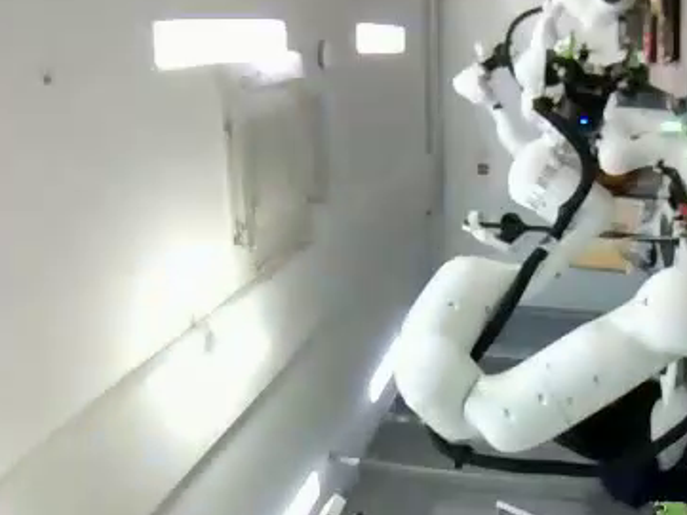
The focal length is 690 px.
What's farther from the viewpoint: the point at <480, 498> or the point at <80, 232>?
The point at <480, 498>.
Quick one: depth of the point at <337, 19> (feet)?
13.0 ft.
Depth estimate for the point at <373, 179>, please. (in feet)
15.2 ft.
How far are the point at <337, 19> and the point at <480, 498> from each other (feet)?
10.0 ft.
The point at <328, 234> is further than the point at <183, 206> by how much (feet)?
4.4 ft.
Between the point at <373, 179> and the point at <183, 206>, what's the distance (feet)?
7.2 ft.
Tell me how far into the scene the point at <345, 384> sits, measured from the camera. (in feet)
14.3 ft.
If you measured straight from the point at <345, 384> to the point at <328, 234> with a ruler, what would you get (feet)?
3.3 ft.
